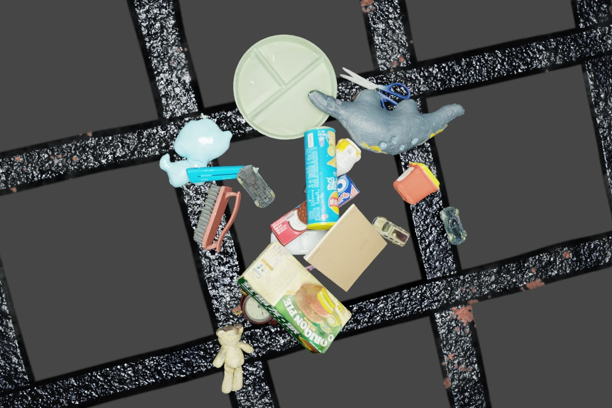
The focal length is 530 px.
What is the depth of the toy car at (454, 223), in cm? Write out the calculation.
Opposite edges: (446, 207), (459, 244)
True size across the line of sight: about 9.3 cm
Size in the image = sqrt((459 - 446)^2 + (244 - 207)^2) = 39 px
Distance from the camera = focal length * true size / size in the image = 530 * 9.3 / 39 = 126.4 cm
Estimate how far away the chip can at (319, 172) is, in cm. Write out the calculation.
Opposite edges: (319, 126), (323, 230)
True size across the line of sight: about 21.9 cm
Size in the image = sqrt((323 - 319)^2 + (230 - 126)^2) = 104 px
Distance from the camera = focal length * true size / size in the image = 530 * 21.9 / 104 = 111.6 cm
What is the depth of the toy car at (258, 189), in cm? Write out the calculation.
Opposite edges: (242, 166), (270, 204)
True size across the line of sight: about 10.4 cm
Size in the image = sqrt((270 - 242)^2 + (204 - 166)^2) = 47 px
Distance from the camera = focal length * true size / size in the image = 530 * 10.4 / 47 = 117.3 cm
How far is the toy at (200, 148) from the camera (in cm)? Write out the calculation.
Opposite edges: (169, 183), (228, 131)
True size across the line of sight: about 17.1 cm
Size in the image = sqrt((228 - 169)^2 + (183 - 131)^2) = 79 px
Distance from the camera = focal length * true size / size in the image = 530 * 17.1 / 79 = 114.7 cm
